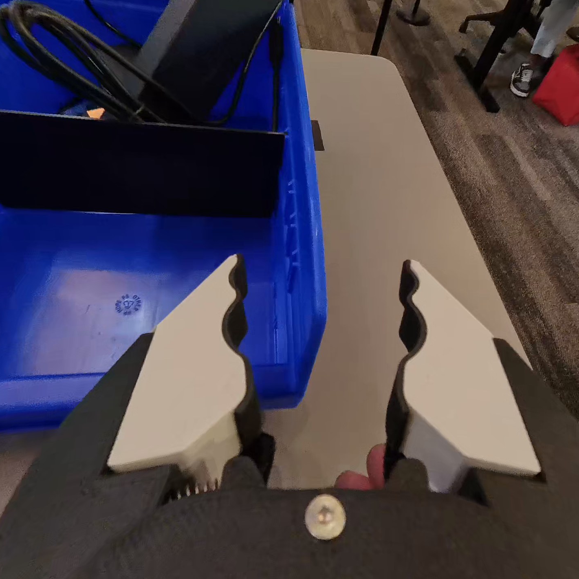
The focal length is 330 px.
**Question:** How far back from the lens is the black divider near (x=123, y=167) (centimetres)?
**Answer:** 21.6 cm

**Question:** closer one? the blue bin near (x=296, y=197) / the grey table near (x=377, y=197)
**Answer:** the blue bin

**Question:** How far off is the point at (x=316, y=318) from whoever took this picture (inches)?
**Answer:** 4.4 in

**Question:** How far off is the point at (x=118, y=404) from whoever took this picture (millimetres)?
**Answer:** 75 mm

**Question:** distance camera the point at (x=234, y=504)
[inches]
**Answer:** 2.0 in

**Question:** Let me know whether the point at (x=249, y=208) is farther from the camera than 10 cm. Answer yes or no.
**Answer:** yes

